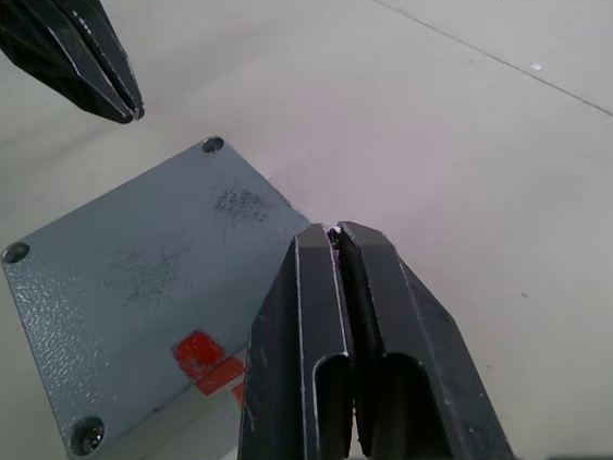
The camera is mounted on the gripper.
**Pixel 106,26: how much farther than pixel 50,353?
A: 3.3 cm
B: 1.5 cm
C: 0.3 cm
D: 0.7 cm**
A

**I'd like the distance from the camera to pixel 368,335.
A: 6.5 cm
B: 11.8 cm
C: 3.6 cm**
A

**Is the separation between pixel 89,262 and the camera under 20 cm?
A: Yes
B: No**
A

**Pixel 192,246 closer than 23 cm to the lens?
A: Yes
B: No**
A

